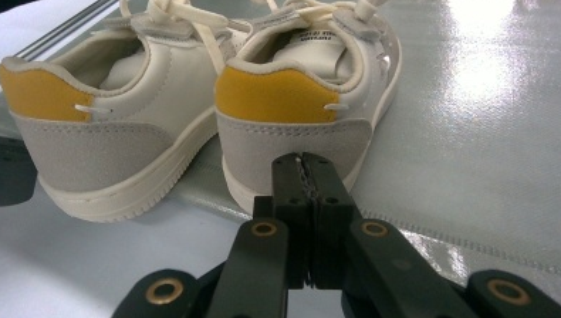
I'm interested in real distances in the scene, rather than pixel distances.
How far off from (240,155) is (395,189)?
8.1 centimetres

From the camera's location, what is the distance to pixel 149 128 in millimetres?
131

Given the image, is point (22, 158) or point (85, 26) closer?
point (22, 158)

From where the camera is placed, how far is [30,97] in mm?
107

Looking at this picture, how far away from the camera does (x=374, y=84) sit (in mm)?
105

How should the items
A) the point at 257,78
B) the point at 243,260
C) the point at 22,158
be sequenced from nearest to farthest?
1. the point at 243,260
2. the point at 257,78
3. the point at 22,158

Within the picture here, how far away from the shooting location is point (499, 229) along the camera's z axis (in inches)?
5.13

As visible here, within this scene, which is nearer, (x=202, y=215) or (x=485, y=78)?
(x=202, y=215)

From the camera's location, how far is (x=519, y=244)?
0.126 meters

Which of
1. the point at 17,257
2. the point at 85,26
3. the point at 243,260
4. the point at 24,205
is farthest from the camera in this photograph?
the point at 85,26

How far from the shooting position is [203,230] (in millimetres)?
149

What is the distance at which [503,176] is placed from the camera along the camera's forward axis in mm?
145

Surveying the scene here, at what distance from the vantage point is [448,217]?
0.136 m

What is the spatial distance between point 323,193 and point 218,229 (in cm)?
8.6

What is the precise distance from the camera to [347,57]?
0.345ft

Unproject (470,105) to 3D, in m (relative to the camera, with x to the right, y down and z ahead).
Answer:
(0.106, -0.030, 0.175)

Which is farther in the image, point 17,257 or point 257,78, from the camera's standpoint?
point 17,257

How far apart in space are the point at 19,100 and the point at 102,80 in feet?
0.119

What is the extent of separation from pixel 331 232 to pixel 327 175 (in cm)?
1.8

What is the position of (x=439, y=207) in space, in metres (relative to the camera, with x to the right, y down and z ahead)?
(0.071, 0.022, 0.140)

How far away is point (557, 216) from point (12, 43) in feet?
1.488

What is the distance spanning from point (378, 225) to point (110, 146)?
0.106m

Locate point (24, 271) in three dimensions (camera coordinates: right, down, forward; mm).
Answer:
(-126, 56, 147)
